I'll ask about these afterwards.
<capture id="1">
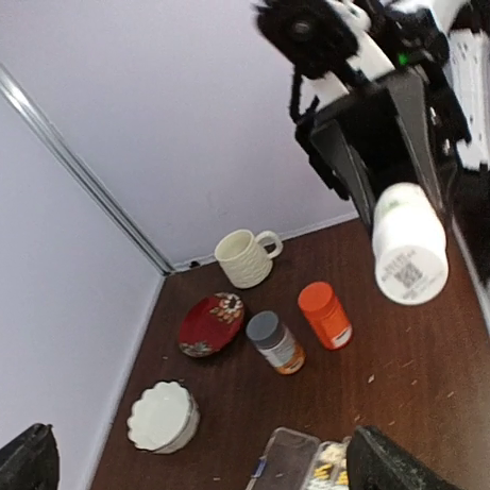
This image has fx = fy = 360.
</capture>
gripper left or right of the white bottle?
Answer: left
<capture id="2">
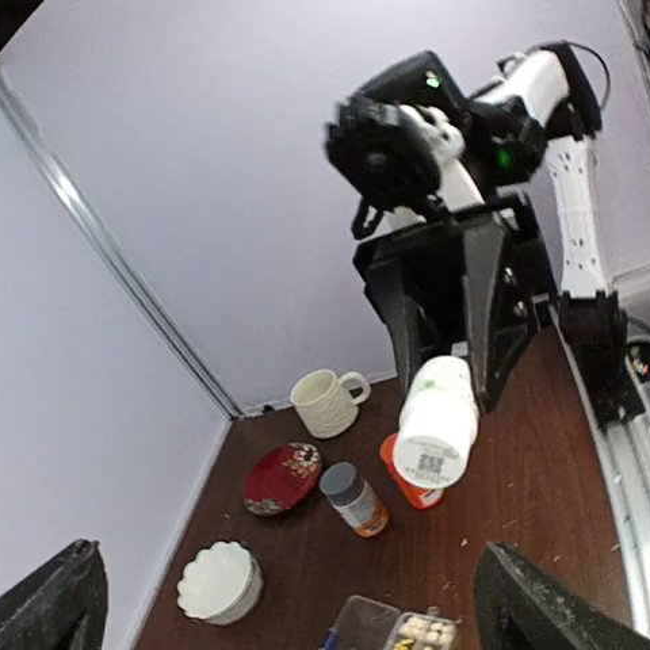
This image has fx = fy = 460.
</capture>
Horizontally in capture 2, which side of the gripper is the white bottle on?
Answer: right
